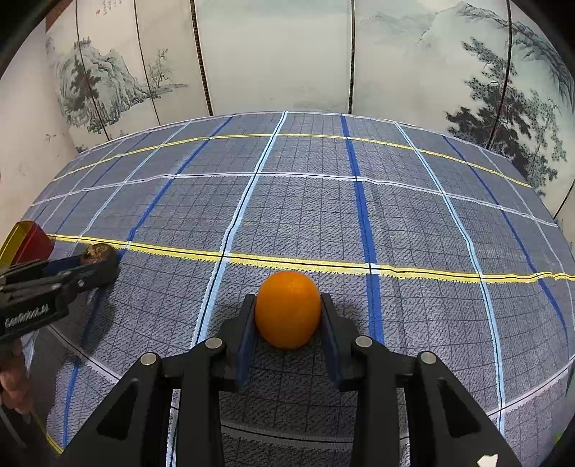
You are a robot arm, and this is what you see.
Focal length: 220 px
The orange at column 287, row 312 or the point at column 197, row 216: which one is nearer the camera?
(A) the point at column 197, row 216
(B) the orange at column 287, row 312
B
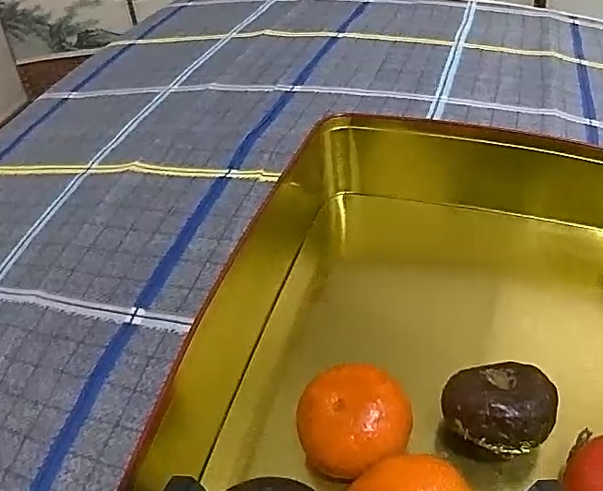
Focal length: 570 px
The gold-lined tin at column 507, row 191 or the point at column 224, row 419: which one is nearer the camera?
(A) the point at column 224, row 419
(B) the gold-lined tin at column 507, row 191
A
